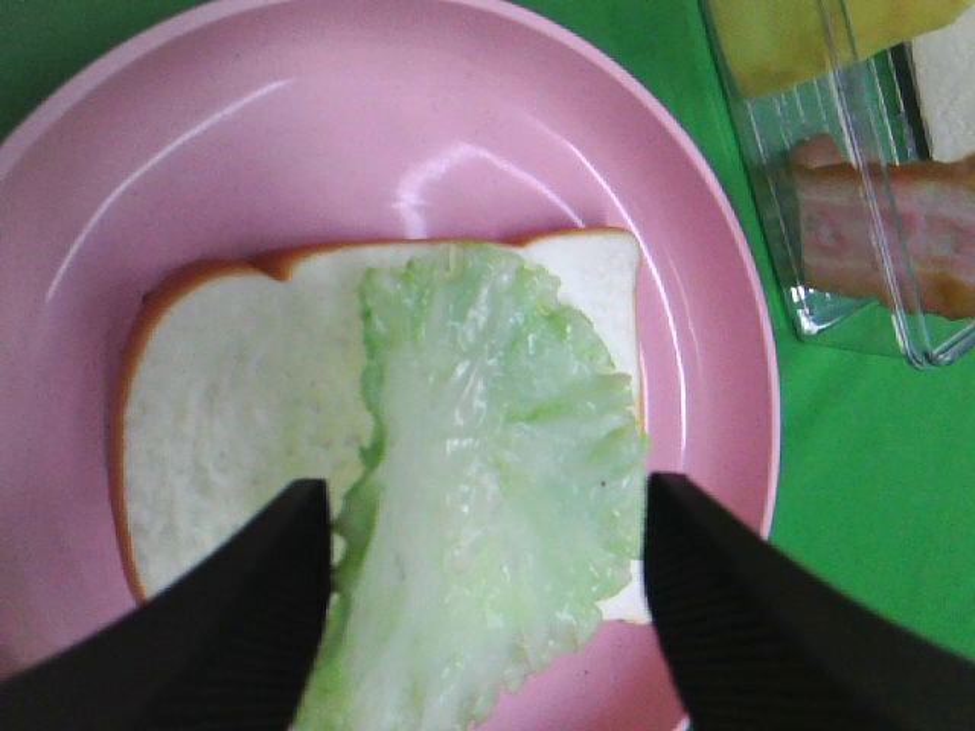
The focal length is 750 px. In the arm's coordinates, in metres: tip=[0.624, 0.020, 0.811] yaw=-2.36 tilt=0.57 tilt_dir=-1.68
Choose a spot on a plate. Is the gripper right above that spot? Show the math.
Plate: pixel (249, 125)
Spot straight below the gripper: (379, 472)
Error right in the image ≈ -0.025 m
Error up in the image ≈ 0.076 m
Image right, in the arm's axes = (cos(yaw), sin(yaw)) = (cos(-2.36), sin(-2.36)) = (-0.710, -0.704)
Image up, in the arm's axes = (-sin(yaw), cos(yaw)) = (0.704, -0.710)
Move = error right × image right + error up × image up = -0.025 × (-0.710, -0.704) + 0.076 × (0.704, -0.710) = (0.071, -0.036) m
Target = tip + move = (0.624, 0.020) + (0.071, -0.036) = (0.695, -0.016) m
Distance to move = √(0.071² + (-0.036)²) = 0.080 m
Lined up (within 0.02 m)? 0.080 ≥ 0.02, so no
